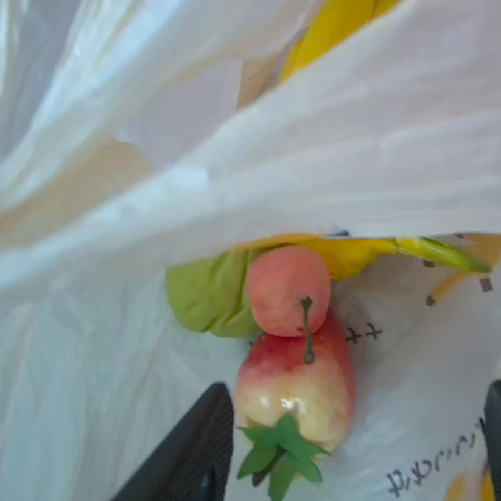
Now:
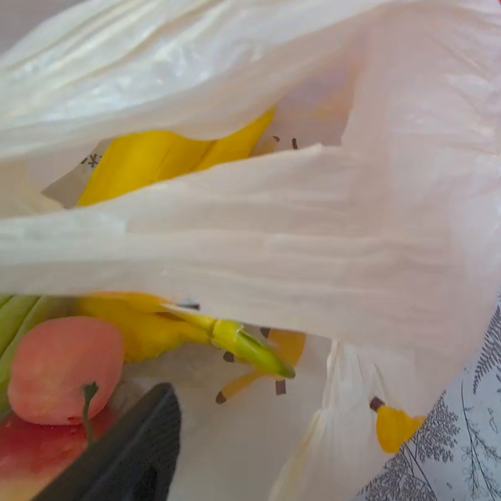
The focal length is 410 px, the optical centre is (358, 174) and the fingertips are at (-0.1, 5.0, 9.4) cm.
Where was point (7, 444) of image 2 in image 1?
[265, 351]
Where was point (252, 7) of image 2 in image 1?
out of view
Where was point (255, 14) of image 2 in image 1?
out of view
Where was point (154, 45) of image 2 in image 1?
out of view
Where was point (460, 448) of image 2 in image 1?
out of view
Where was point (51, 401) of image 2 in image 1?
[280, 315]
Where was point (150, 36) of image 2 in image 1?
out of view
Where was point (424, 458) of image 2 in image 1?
out of view
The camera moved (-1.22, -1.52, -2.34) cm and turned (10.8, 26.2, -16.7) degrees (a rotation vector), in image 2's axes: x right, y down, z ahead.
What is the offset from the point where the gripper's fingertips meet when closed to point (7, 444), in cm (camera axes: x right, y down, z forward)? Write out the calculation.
Same point in image 1: (265, 351)
Lens distortion: small
Corrected for the turn = (265, 351) rotated by (-10.8, -26.2, 16.7) degrees = (-94, 442)
Shift in x = -94 − 7 = -101 px
Pixels from centre = -94 − 358 = -452 px
Depth = (focal length × move right − pixels from centre × move ahead) / shift = (410 × (-1.22) − (-452) × (-2.34)) / (-101) = (-500.2 − 1057.68) / (-101) = -1557.88 / (-101) = 15.4 cm
Right of the camera ≈ -13.3 cm
Down from the camera ≈ 9.5 cm
Offset = (right, down, depth) − fingertips = (-13.3, 9.5, 15.4) − (-0.1, 5.0, 9.4) = (-13.2, 4.5, 6.0) cm
Between the fingers? no
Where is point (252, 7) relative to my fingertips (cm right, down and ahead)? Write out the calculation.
Same point in image 1: out of view, so can't triangulate
Depth ≈ 8.7 cm
Right of the camera ≈ -2.3 cm
Down from the camera ≈ -3.3 cm
Offset = (right, down, depth) − fingertips = (-2.3, -3.3, 8.7) − (-0.1, 5.0, 9.4) = (-2.2, -8.3, -0.7) cm
Between the fingers? no
